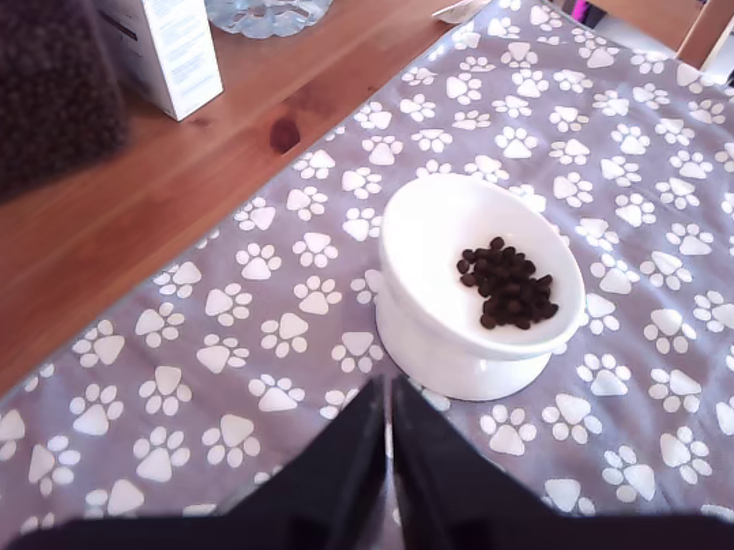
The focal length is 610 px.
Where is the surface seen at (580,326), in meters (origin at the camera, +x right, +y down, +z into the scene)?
(0.143, 0.034, 0.414)

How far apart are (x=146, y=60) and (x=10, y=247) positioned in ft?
0.545

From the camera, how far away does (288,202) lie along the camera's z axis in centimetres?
46.3

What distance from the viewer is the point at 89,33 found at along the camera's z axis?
381mm

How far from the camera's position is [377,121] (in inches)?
20.14

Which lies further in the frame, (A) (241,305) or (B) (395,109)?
(B) (395,109)

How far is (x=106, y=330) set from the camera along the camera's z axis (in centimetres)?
40.2

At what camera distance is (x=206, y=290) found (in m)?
0.419

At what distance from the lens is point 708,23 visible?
22.48 inches

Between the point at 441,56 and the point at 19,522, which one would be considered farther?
the point at 441,56

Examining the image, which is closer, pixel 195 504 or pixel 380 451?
pixel 380 451

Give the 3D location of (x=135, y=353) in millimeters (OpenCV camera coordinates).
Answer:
(-147, 50, 393)

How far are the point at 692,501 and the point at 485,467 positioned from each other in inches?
12.90

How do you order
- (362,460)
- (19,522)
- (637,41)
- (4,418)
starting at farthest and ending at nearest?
(637,41) → (4,418) → (19,522) → (362,460)

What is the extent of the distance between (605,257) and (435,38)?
0.268 m

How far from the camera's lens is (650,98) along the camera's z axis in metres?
0.532

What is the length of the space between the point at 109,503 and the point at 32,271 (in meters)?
0.176

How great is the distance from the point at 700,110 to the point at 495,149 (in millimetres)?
186

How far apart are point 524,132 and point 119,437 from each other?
37.6cm

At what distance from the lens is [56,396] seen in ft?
1.237

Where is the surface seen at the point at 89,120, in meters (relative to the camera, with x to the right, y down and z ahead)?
(-0.186, -0.103, 0.412)

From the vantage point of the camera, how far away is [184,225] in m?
0.451

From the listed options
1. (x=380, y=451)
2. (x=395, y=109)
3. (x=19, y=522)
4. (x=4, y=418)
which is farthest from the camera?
(x=395, y=109)
